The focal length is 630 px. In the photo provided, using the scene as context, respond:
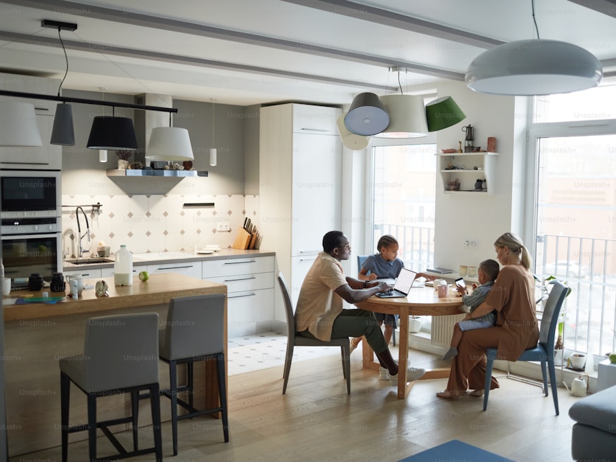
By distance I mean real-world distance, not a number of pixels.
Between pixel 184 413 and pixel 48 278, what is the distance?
5.91 feet

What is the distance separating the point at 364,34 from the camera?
13.8ft

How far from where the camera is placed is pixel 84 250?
6.11m

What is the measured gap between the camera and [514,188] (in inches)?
212

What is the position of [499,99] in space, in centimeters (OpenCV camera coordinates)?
(165, -113, 544)

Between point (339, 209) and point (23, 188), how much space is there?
3306 millimetres

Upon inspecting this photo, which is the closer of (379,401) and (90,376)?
(90,376)

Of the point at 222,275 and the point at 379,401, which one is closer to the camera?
the point at 379,401

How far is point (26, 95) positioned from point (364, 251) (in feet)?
14.1

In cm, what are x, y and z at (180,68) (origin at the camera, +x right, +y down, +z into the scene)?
(-112, -142, 558)

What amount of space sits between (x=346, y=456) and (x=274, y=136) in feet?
12.9

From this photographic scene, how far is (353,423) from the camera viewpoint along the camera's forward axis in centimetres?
427

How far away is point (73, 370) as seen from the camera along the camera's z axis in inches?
134

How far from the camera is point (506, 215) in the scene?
17.8 ft

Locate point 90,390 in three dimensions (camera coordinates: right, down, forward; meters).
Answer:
(-1.11, 0.82, 3.26)

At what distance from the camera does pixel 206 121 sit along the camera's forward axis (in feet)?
22.7

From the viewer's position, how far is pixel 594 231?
5072mm

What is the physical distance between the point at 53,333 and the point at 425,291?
2.80 metres

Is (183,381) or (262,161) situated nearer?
(183,381)

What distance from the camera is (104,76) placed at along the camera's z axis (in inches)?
207

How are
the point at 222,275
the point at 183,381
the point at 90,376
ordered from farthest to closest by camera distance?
the point at 222,275 → the point at 183,381 → the point at 90,376

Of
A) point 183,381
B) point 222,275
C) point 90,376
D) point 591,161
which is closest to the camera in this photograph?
point 90,376

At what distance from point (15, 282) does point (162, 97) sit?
2.87 meters
